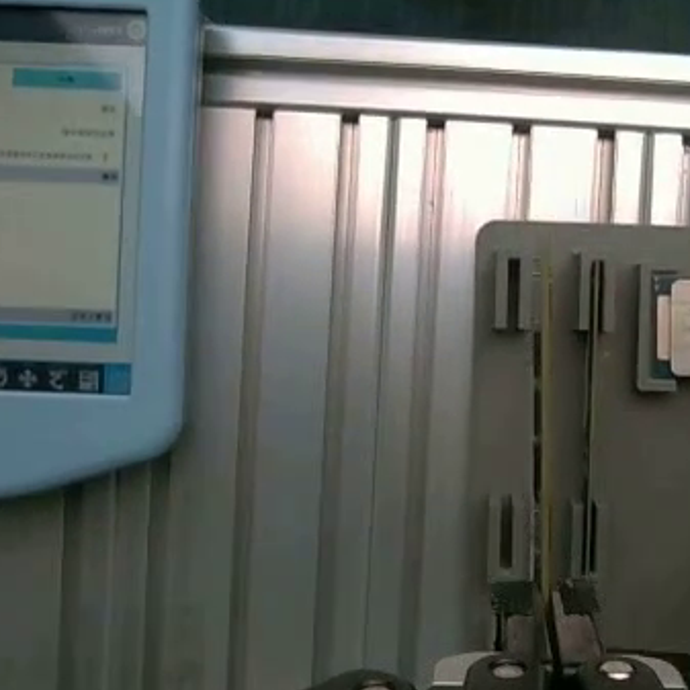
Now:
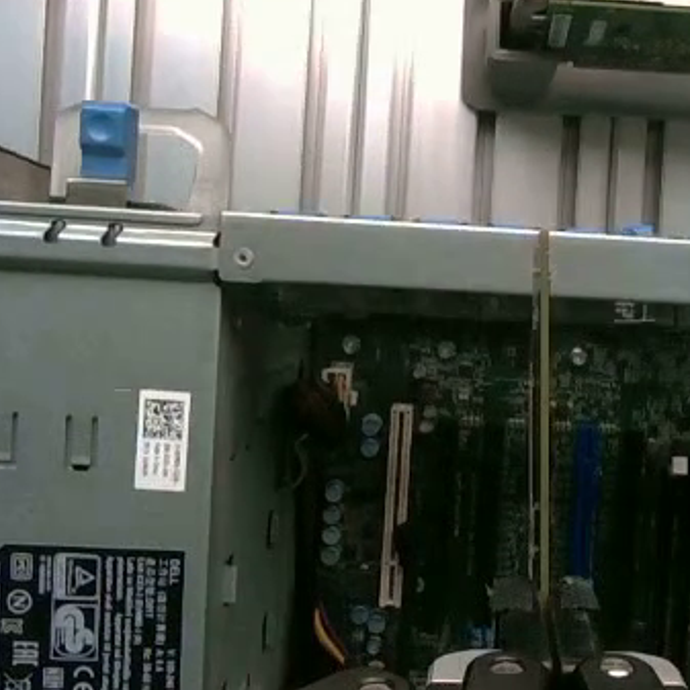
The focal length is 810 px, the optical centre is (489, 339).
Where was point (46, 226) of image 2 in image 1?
out of view
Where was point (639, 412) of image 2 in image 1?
out of view
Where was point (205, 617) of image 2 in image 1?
out of view
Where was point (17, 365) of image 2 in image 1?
out of view
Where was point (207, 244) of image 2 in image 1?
out of view
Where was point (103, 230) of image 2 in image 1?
out of view
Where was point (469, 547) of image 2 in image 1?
out of view
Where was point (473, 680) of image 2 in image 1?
on the gripper
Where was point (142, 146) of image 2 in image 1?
out of view
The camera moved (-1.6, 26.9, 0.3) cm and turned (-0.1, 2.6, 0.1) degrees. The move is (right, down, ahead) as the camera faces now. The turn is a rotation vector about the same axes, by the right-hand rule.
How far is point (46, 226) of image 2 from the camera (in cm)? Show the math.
In image 1: out of view, so can't triangulate
Estimated depth: about 20.1 cm
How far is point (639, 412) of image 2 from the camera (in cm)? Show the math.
In image 1: out of view, so can't triangulate
Estimated depth: about 36.1 cm
